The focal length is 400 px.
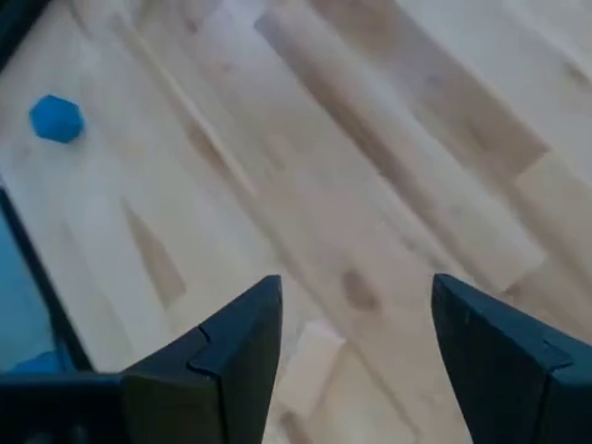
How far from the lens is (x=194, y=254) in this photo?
0.342 meters

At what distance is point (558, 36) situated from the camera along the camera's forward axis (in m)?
0.235

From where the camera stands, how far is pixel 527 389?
2.44 inches

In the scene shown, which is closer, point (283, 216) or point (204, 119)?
point (283, 216)

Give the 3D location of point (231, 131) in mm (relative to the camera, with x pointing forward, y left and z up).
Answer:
(335, 53, 75)

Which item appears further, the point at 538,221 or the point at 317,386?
the point at 317,386

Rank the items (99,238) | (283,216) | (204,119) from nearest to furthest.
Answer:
(283,216), (204,119), (99,238)

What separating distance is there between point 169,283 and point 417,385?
21.6 cm

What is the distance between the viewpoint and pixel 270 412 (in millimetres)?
301

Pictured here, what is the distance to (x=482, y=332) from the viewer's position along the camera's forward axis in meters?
0.075

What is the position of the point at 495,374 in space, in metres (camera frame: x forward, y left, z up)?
(0.072, -0.037, -0.028)

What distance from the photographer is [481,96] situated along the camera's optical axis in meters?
0.253

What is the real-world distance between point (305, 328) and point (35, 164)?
1.148 ft

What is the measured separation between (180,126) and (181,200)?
6.6cm

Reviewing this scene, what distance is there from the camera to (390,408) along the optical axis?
0.866 feet

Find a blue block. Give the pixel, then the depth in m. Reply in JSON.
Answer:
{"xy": [57, 120], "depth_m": 0.391}

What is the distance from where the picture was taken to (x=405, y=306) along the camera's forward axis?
265mm

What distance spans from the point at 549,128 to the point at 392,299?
0.145m
